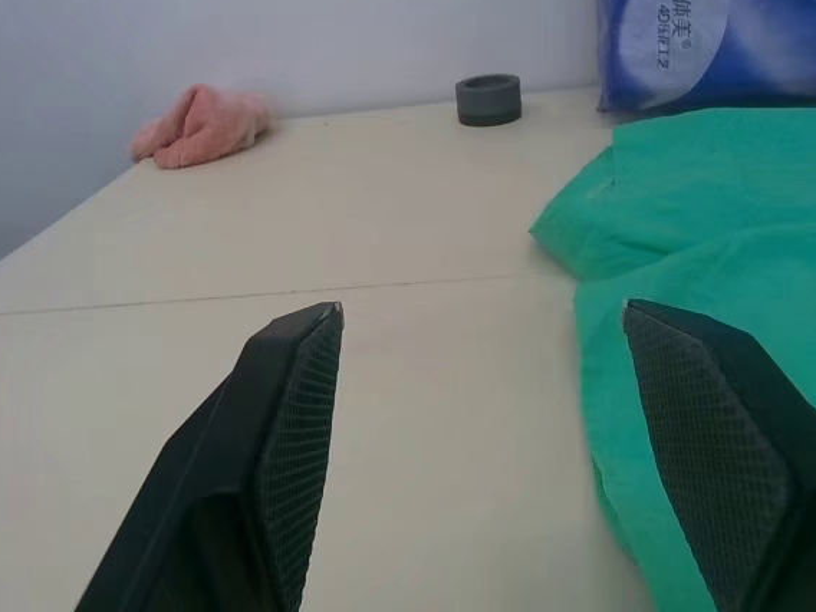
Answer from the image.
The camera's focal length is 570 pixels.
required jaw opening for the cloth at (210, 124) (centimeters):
7.1
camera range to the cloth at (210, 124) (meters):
0.529
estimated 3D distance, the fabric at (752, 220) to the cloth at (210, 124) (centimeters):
46.0
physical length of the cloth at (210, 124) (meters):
0.145
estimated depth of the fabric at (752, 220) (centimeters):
28.1
